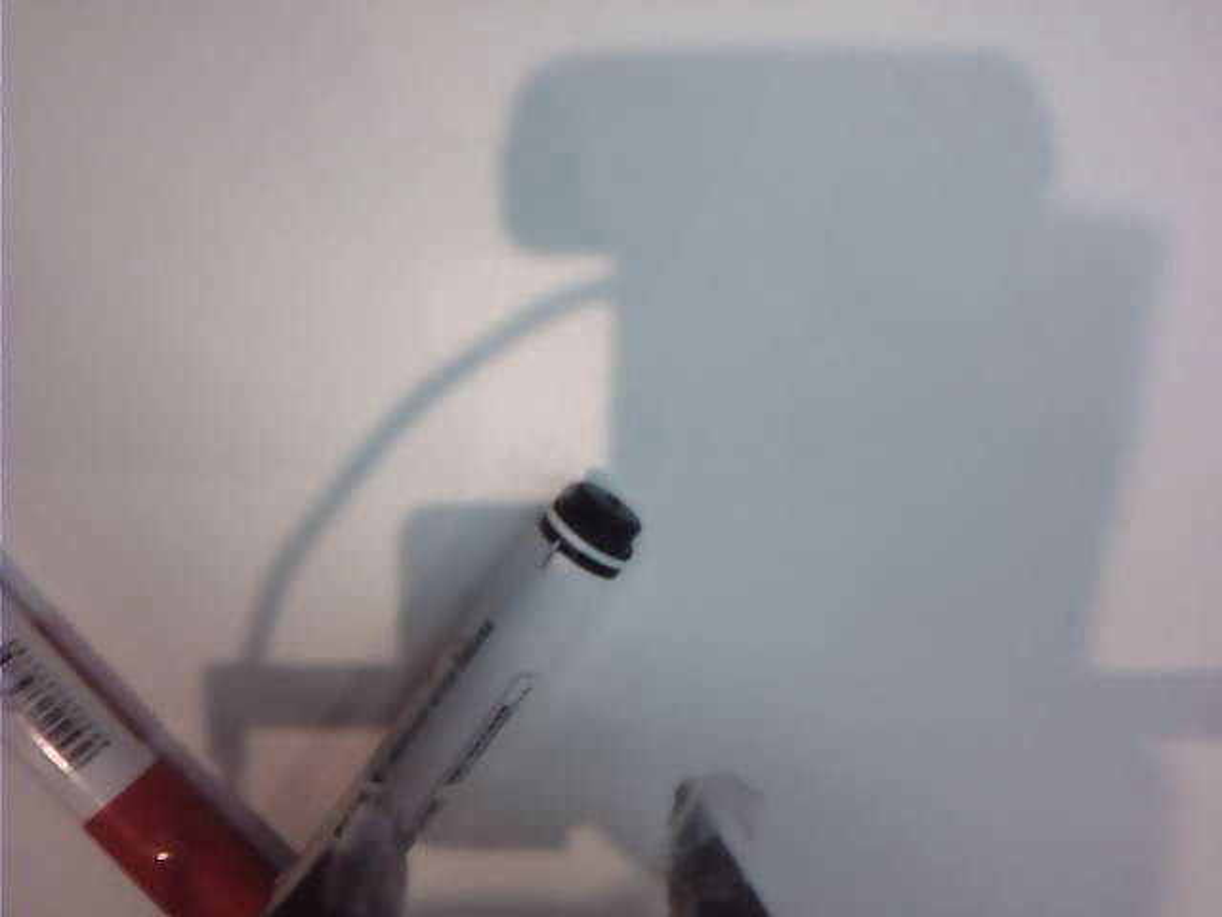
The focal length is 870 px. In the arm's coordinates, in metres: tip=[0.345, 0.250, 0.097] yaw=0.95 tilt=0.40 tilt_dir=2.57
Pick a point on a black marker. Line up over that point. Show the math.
Black marker: at (497, 698)
Spot straight below the gripper: (580, 628)
Offset right in the image ≈ -0.013 m
Offset up in the image ≈ -0.009 m
Image right, in the arm's axes = (cos(yaw), sin(yaw)) = (cos(0.95), sin(0.95)) = (0.582, 0.813)
Image up, in the arm's axes = (-sin(yaw), cos(yaw)) = (-0.813, 0.582)
Move = offset right × image right + offset up × image up = -0.013 × (0.582, 0.813) + (-0.009) × (-0.813, 0.582) = (0.000, -0.016) m
Goal = tip + move = (0.345, 0.250) + (0.000, -0.016) = (0.345, 0.234) m
Length of the move = √(0.000² + (-0.016)²) = 0.016 m
Lined up already (within 0.02 m)? 0.016 < 0.02, so yes
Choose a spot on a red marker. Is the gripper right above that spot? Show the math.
Red marker: at (96, 765)
Spot straight below the gripper: (580, 628)
Offset right in the image ≈ -0.082 m
Offset up in the image ≈ -0.024 m
Image right, in the arm's axes = (cos(yaw), sin(yaw)) = (cos(0.95), sin(0.95)) = (0.582, 0.813)
Image up, in the arm's axes = (-sin(yaw), cos(yaw)) = (-0.813, 0.582)
Move = offset right × image right + offset up × image up = -0.082 × (0.582, 0.813) + (-0.024) × (-0.813, 0.582) = (-0.028, -0.081) m
Goal = tip + move = (0.345, 0.250) + (-0.028, -0.081) = (0.317, 0.169) m
Length of the move = √((-0.028)² + (-0.081)²) = 0.086 m
Lined up (within 0.02 m)? 0.086 ≥ 0.02, so no
